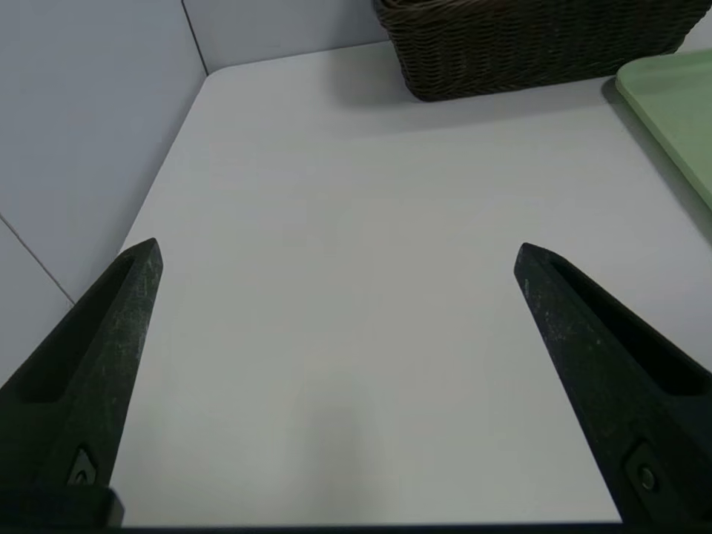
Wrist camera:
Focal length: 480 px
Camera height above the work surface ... 9 inches.
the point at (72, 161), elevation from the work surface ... 3 inches.
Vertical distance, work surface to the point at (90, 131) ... 3 inches.
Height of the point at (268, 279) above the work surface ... 0 inches.
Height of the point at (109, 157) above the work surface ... 2 inches.
